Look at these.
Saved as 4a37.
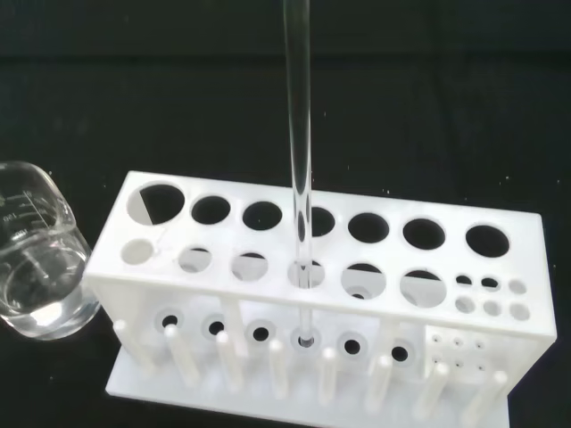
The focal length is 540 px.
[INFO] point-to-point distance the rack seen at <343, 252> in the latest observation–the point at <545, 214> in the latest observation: 0.20 m
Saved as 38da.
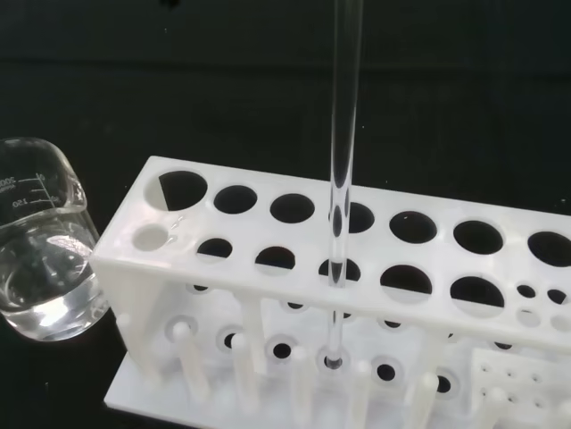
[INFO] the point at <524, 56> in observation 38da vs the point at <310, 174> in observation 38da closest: the point at <310, 174> in observation 38da
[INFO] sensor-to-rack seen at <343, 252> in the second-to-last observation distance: 0.27 m
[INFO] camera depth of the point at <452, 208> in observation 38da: 0.25 m
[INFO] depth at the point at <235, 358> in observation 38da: 0.24 m
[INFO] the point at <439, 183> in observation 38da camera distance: 0.39 m
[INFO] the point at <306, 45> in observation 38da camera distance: 0.51 m
